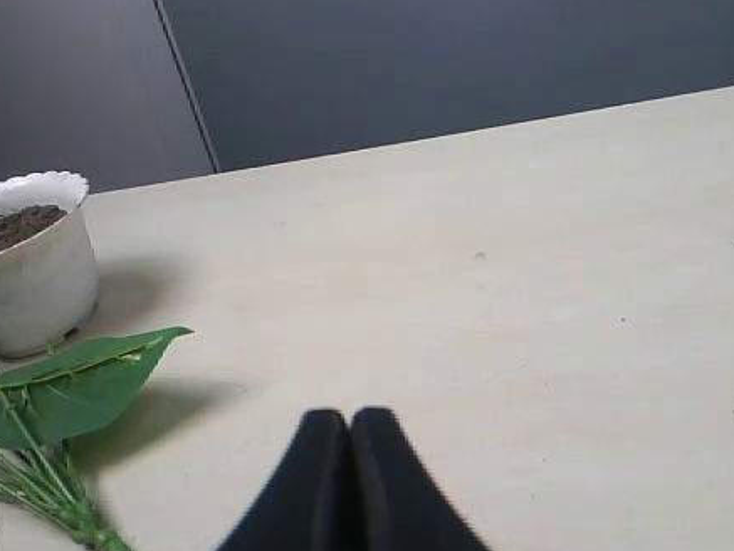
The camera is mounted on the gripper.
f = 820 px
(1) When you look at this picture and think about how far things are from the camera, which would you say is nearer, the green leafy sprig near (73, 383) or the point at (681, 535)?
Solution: The point at (681, 535)
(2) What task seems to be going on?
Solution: The gripper seems to be about to put a plant sprig into a pot of soil.
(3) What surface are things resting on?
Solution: They are on a pale, light wood-like tabletop.
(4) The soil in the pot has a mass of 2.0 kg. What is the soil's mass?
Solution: 2.0 kg
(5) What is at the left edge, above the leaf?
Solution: It is a white pot with a scalloped rim, holding brown soil.
